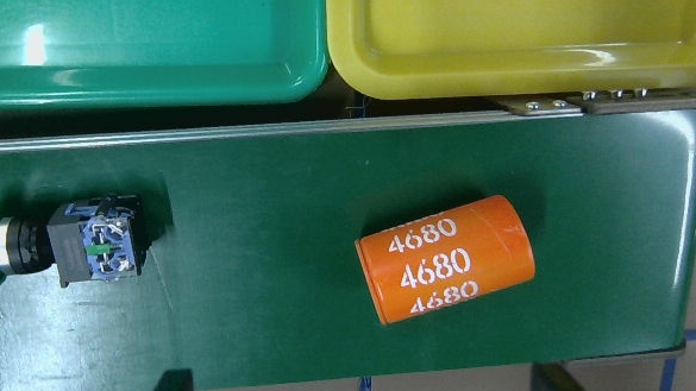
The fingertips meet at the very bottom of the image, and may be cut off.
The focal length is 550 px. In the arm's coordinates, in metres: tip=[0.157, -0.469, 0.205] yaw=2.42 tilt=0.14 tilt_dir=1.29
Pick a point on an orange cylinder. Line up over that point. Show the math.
Orange cylinder: at (443, 259)
Going straight down, the gripper lands at: (324, 227)
Error right in the image ≈ 0.055 m
Error up in the image ≈ -0.009 m
Image right, in the arm's axes = (cos(yaw), sin(yaw)) = (cos(2.42), sin(2.42)) = (-0.751, 0.661)
Image up, in the arm's axes = (-sin(yaw), cos(yaw)) = (-0.661, -0.751)
Move = error right × image right + error up × image up = 0.055 × (-0.751, 0.661) + (-0.009) × (-0.661, -0.751) = (-0.035, 0.043) m
New position = tip + move = (0.157, -0.469) + (-0.035, 0.043) = (0.122, -0.426) m
Distance to move = √((-0.035)² + 0.043²) = 0.055 m
Lined up to begin with (within 0.02 m)? 0.055 ≥ 0.02, so no
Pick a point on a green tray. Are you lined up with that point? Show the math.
Green tray: at (79, 0)
Going straight down, the gripper lands at: (324, 227)
Error right in the image ≈ -0.135 m
Error up in the image ≈ 0.123 m
Image right, in the arm's axes = (cos(yaw), sin(yaw)) = (cos(2.42), sin(2.42)) = (-0.751, 0.661)
Image up, in the arm's axes = (-sin(yaw), cos(yaw)) = (-0.661, -0.751)
Move = error right × image right + error up × image up = -0.135 × (-0.751, 0.661) + 0.123 × (-0.661, -0.751) = (0.020, -0.182) m
New position = tip + move = (0.157, -0.469) + (0.020, -0.182) = (0.177, -0.651) m
Distance to move = √(0.020² + (-0.182)²) = 0.183 m
Lined up (within 0.02 m)? 0.183 ≥ 0.02, so no
